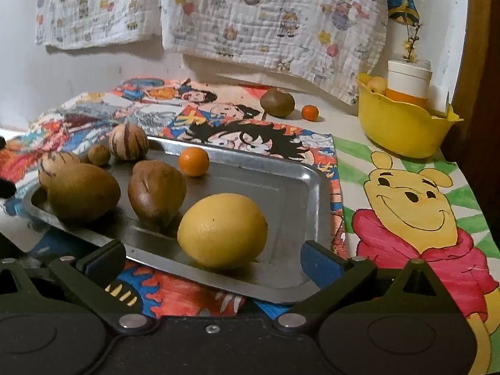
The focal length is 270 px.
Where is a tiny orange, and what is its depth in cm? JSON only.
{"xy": [192, 160], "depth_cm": 29.9}
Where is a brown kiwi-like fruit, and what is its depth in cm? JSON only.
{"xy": [277, 103], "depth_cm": 47.5}
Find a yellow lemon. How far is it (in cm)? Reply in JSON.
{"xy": [223, 231], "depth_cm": 17.2}
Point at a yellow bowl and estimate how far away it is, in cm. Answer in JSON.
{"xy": [402, 127], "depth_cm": 33.8}
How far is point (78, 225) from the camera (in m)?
0.214
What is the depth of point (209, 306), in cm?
17.4
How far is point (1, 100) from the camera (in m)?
0.951
